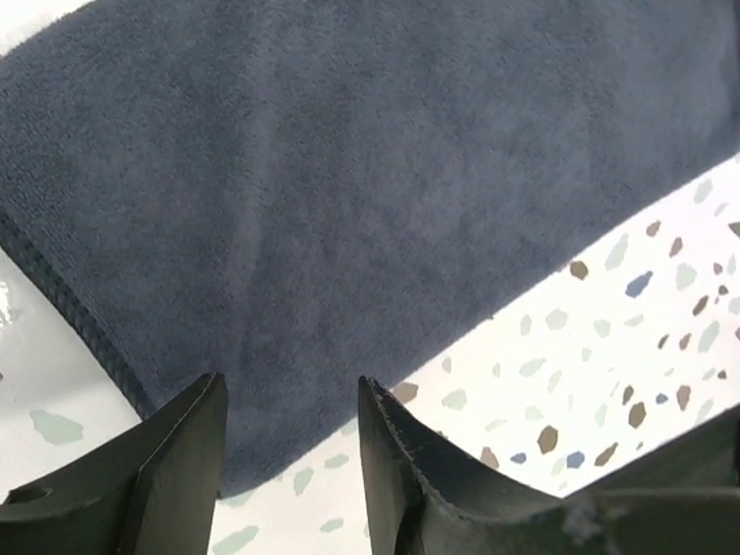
1. Work out how far the gripper fingertips are from the towel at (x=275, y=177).
The fingertips are 71 mm from the towel.
